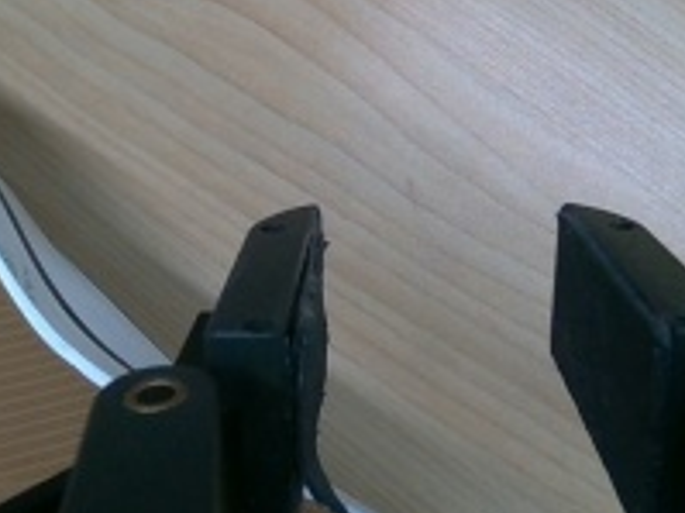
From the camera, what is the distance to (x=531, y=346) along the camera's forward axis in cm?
19.9

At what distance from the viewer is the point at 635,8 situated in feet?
0.695

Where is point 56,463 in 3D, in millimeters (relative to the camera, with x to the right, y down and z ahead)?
(-49, 35, 133)

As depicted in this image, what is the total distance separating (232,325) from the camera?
75mm

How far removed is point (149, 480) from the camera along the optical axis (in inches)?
2.36

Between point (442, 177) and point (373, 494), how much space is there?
0.281 feet

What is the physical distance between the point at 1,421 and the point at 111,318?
0.033 metres

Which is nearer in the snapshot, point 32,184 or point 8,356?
point 8,356

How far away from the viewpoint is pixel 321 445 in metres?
0.197

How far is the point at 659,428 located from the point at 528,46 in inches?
6.28

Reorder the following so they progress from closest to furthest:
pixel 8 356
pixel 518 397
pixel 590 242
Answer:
1. pixel 590 242
2. pixel 8 356
3. pixel 518 397

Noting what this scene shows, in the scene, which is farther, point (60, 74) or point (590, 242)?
point (60, 74)

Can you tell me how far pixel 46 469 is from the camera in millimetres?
133

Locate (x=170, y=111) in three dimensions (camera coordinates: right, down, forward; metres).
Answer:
(-0.048, -0.041, 0.210)

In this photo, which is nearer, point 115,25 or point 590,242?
point 590,242

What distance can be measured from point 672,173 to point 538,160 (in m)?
0.038

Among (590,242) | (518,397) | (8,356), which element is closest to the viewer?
(590,242)

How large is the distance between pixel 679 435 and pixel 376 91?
0.501 feet

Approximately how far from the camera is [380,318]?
0.201 m

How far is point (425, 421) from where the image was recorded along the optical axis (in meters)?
0.197

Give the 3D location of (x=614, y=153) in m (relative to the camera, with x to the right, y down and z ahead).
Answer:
(0.077, -0.029, 0.206)

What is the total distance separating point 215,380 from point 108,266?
0.456ft

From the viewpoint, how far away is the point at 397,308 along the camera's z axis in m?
0.201
